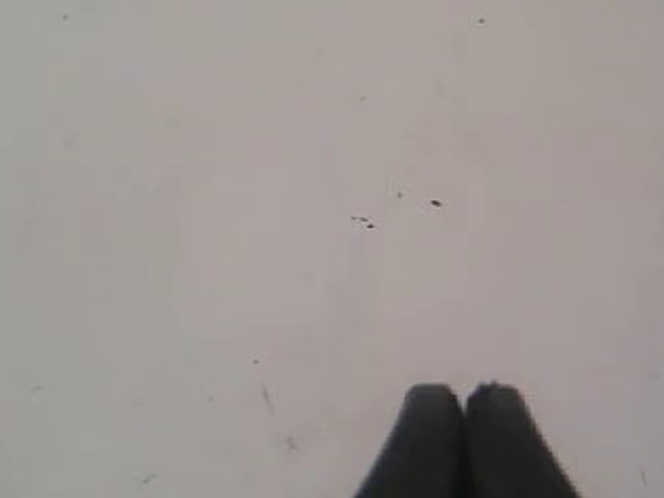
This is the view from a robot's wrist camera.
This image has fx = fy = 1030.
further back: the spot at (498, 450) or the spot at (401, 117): the spot at (401, 117)
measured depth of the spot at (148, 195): 332 mm
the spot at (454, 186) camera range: 322 mm
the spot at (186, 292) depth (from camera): 304 mm
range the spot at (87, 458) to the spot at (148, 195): 92 mm
